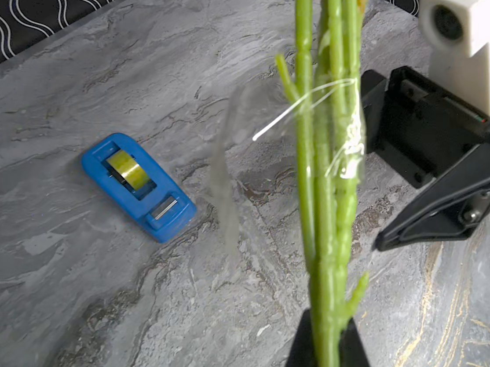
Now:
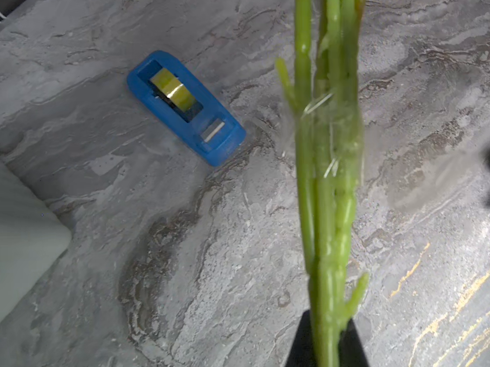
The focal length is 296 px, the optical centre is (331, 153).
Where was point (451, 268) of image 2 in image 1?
[386, 335]
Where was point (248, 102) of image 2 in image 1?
[201, 179]
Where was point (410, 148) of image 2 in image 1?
hidden
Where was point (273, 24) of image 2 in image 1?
[229, 111]
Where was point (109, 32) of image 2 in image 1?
[65, 112]
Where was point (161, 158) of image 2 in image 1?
[106, 235]
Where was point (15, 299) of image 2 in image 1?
out of view
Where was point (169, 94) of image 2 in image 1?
[123, 173]
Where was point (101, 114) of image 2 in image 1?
[45, 191]
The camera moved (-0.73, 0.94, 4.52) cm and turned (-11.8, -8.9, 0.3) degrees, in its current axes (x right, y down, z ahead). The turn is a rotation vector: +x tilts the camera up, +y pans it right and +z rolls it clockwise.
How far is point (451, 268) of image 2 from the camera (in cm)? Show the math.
In image 1: (386, 335)
Lens distortion: small, but non-square pixels can throw off triangulation
Depth ≈ 29.8 cm
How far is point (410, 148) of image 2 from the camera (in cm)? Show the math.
In image 1: hidden, so can't triangulate
Depth ≈ 33.0 cm
